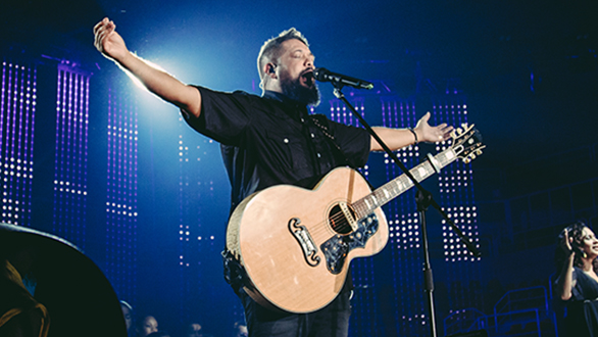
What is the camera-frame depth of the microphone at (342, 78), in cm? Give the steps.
Edges: (312, 71), (370, 89)
Physical span across the line of sight ≈ 30.1 cm
Span in the image = √((370 − 312)² + (89 − 71)²) = 61 px
Focal length ≈ 520 px
Distance = focal length × physical span ÷ span in the image = 520 × 30.1 ÷ 61 = 256.6 cm
